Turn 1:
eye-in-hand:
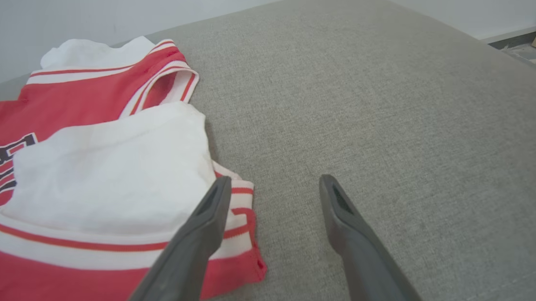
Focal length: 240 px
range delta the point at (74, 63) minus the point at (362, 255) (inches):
8.2
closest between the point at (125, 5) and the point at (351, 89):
point at (351, 89)
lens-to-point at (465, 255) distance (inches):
3.7
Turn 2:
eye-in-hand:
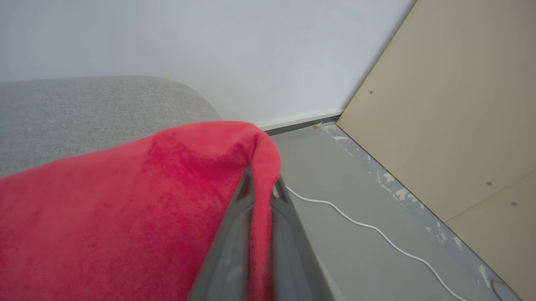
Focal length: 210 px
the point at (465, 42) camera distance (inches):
21.2
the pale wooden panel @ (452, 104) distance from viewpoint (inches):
23.8
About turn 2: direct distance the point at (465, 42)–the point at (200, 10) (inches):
27.2
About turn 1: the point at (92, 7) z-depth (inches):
20.2
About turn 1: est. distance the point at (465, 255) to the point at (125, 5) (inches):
26.2
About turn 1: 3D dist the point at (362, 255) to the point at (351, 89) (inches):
5.8
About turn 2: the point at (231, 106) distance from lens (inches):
20.7
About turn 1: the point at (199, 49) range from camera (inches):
11.0
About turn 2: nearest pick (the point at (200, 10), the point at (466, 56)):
point at (200, 10)
